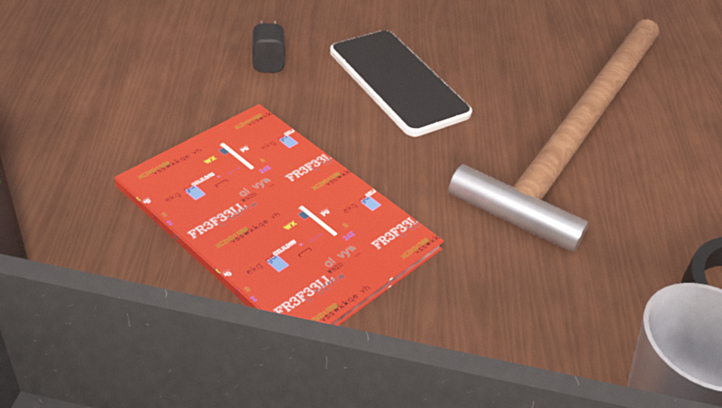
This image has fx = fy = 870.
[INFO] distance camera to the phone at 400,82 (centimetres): 80.7
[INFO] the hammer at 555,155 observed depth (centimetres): 72.4
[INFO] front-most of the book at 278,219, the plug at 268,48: book
